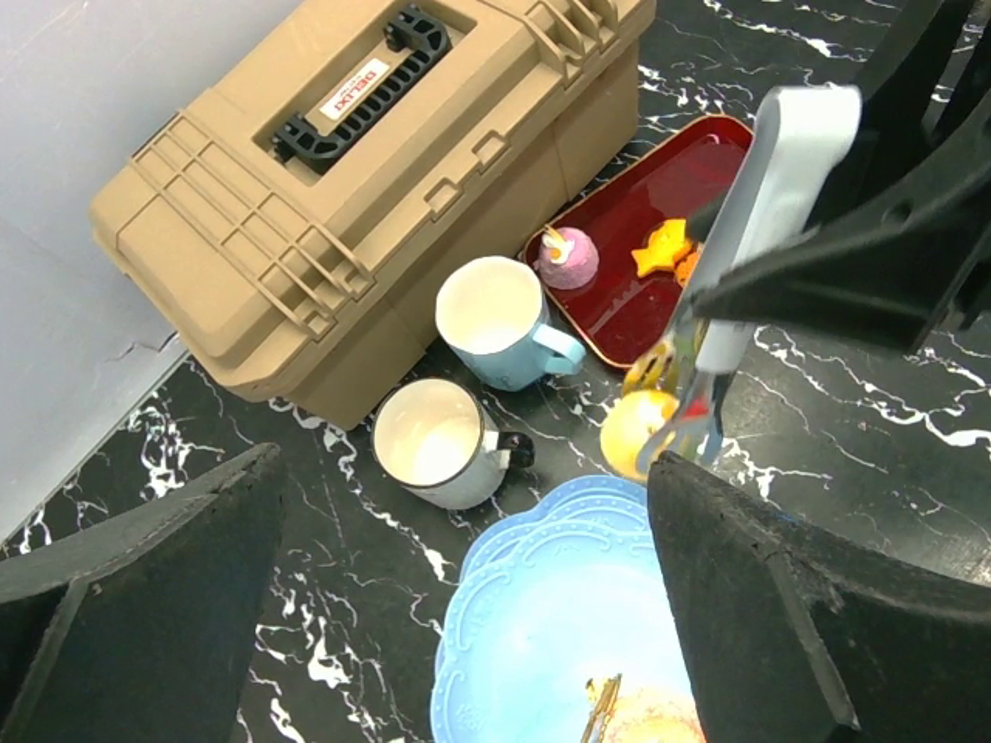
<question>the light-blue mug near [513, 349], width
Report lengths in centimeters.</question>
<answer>7.5 cm</answer>
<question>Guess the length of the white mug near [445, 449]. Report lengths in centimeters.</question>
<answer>11.3 cm</answer>
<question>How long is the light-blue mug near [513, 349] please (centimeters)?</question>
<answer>10.9 cm</answer>
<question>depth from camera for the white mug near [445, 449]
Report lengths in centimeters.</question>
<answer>49.3 cm</answer>
